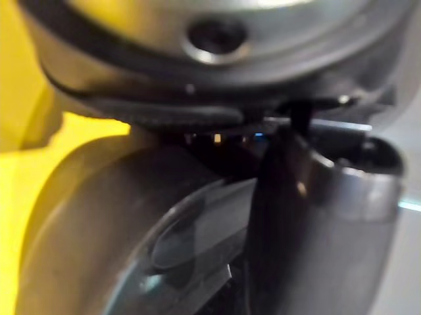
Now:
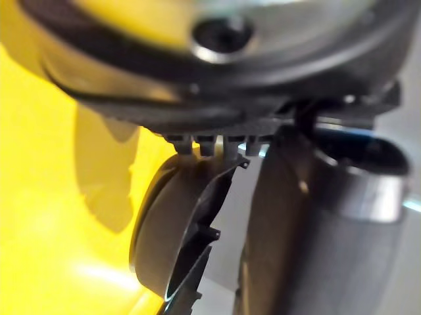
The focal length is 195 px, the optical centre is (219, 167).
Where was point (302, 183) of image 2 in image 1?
on the gripper
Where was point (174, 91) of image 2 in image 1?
moved
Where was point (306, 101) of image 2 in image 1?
on the gripper
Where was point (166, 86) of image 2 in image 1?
moved
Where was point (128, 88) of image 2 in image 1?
moved
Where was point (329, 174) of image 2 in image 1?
on the gripper
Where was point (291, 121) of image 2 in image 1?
on the gripper
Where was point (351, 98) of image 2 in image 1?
moved
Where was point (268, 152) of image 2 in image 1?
on the gripper
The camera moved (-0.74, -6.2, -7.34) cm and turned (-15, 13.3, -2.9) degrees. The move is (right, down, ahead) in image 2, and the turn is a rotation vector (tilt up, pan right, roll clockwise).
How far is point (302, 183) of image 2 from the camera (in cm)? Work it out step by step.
Match in image 1: it moves with the camera, so can't triangulate
Depth ≈ 4.9 cm
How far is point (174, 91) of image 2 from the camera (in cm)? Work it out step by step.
Match in image 1: it moved, so can't triangulate
Depth ≈ 5.2 cm
